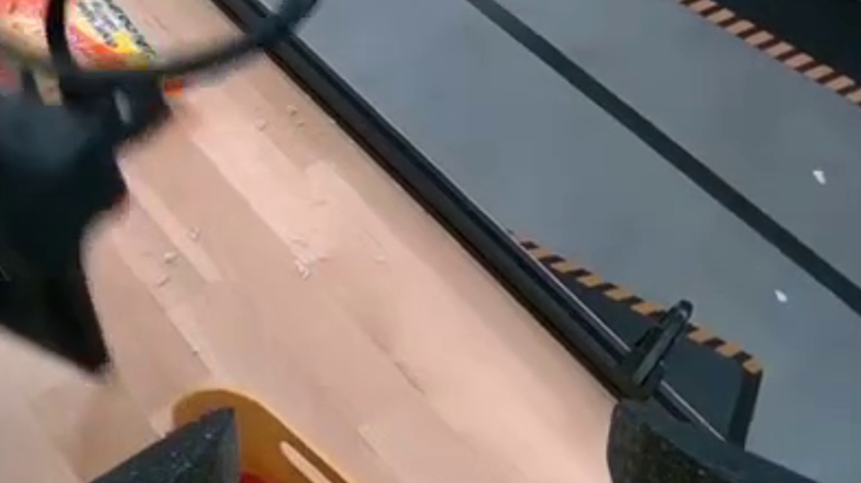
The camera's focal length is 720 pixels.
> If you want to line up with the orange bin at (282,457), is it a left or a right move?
It's left for the orange bin at (282,457).
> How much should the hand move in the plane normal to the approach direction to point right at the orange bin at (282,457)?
Move the gripper 4.7 centimetres to the left and 13.1 centimetres down.
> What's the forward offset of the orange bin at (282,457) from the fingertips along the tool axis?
I'd say 21.2 centimetres.
